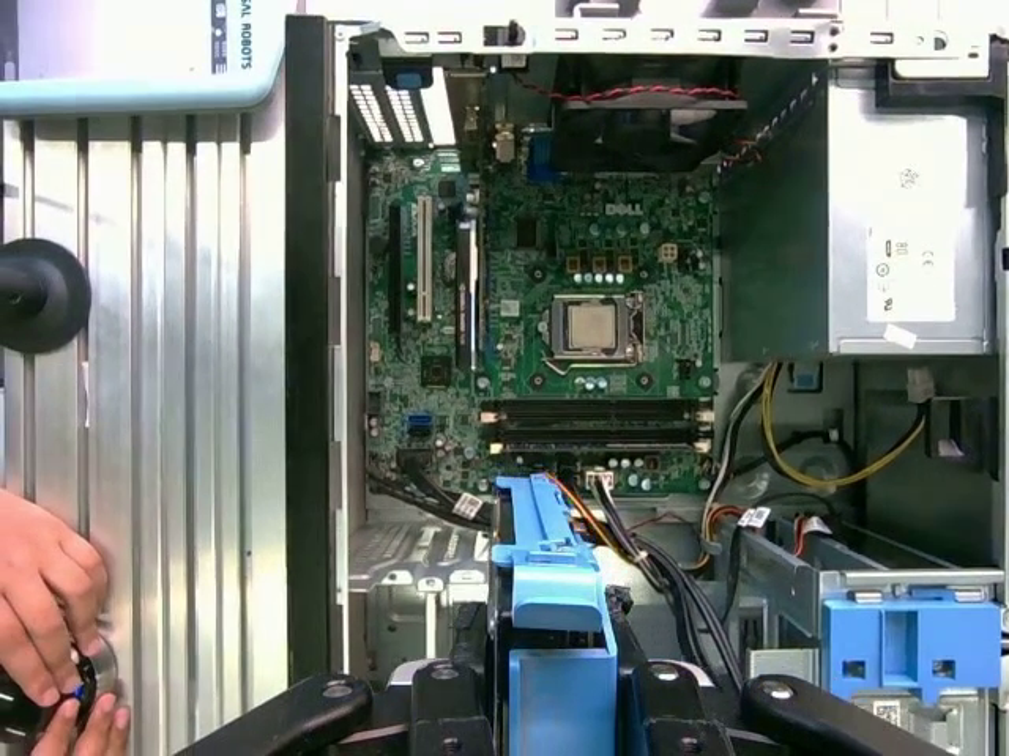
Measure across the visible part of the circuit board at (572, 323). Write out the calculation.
Physical size ≈ 24.2 cm
Edge pixels: (369, 319), (712, 326)
Size in pixels = √((712 − 369)² + (326 − 319)²) = 343 px
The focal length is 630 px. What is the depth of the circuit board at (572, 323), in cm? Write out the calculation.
Distance from the camera = focal length × physical size ÷ size in pixels = 630 × 24.2 ÷ 343 = 44.4 cm
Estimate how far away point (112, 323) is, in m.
0.46
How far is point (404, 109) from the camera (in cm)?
37.4
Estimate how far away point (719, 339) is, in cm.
44.9
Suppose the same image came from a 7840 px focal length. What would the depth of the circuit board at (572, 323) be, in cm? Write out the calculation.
Distance from the camera = focal length × physical size ÷ size in pixels = 7840 × 24.2 ÷ 343 = 553.1 cm
